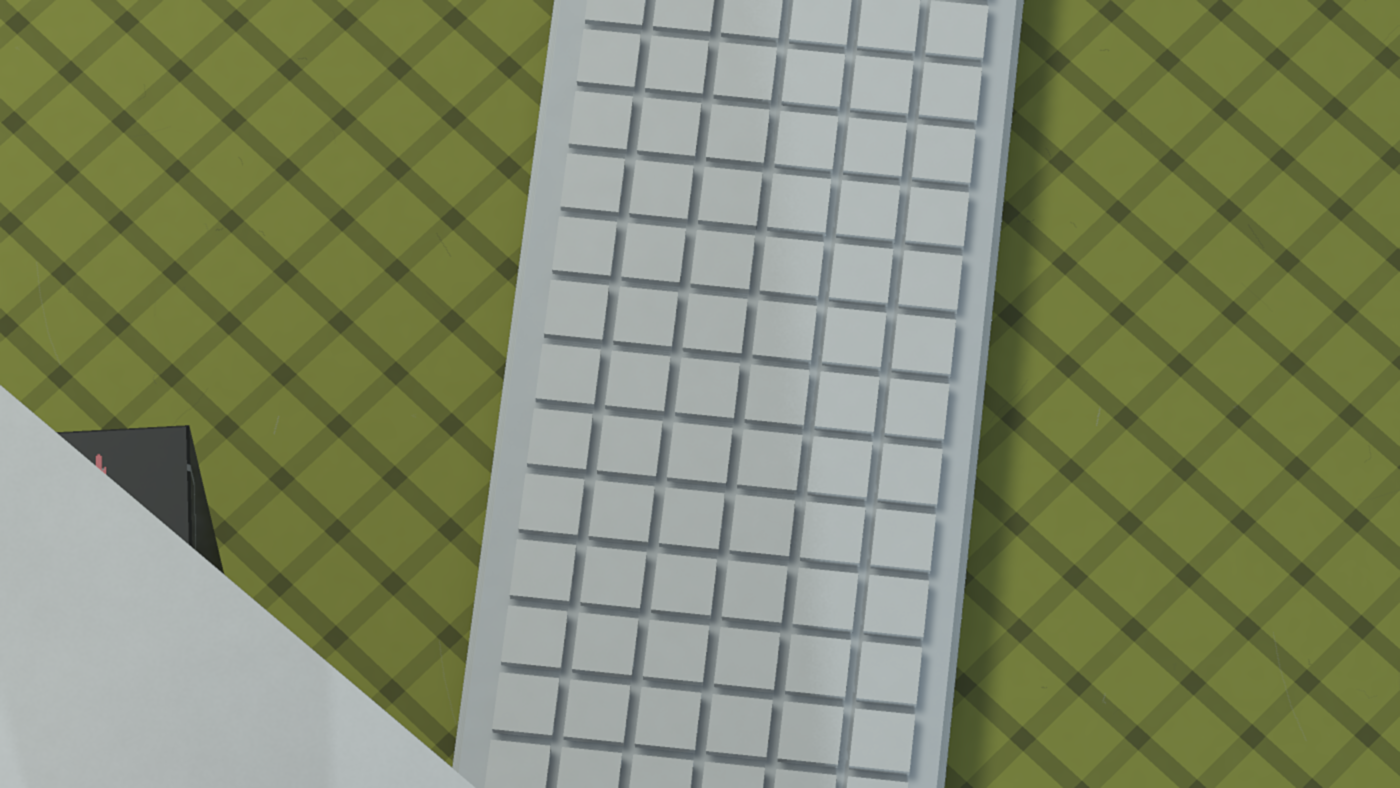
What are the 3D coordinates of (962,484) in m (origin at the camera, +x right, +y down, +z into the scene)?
(0.071, 0.024, 1.633)

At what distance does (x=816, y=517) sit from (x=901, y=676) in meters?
0.05

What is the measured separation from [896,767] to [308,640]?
164mm

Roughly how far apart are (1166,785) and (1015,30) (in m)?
0.22

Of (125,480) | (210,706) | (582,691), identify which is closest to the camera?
(210,706)

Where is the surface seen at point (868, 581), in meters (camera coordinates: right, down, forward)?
(0.045, 0.050, 1.623)

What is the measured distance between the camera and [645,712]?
160.6cm

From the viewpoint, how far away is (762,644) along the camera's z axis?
161.3cm

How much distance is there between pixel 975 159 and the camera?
166.9 cm

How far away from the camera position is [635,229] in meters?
1.66

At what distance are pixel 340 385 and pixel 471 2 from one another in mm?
121

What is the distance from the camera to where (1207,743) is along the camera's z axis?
1621 millimetres

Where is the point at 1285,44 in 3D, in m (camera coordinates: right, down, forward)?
(0.164, -0.098, 1.698)

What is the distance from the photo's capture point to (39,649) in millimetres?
985

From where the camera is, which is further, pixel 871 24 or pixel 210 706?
pixel 871 24

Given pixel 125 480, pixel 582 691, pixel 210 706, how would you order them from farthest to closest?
1. pixel 582 691
2. pixel 125 480
3. pixel 210 706

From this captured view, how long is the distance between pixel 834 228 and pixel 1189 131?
0.11 meters

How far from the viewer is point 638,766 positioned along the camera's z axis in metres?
1.60

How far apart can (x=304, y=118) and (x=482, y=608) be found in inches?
6.33

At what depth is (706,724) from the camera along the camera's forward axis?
1608 mm

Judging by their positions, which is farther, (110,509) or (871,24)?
(871,24)

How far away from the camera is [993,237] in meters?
1.66

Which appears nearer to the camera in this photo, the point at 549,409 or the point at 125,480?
the point at 125,480
